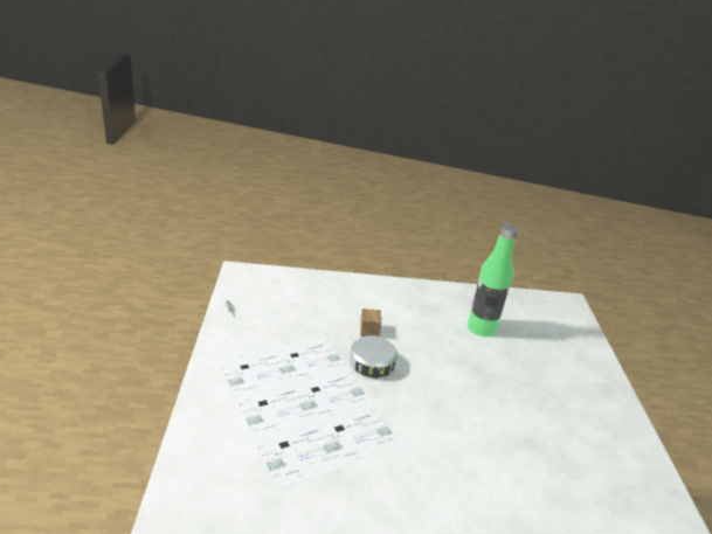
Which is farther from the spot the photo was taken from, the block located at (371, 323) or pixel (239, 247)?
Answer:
Pixel (239, 247), it's more distant.
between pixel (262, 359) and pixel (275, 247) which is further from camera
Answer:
Pixel (275, 247) lies farther out.
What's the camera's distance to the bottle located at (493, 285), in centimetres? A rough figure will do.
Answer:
The camera is 116 cm from the bottle located at (493, 285).
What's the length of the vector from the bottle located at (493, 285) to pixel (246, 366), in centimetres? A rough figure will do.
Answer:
48 cm or so.
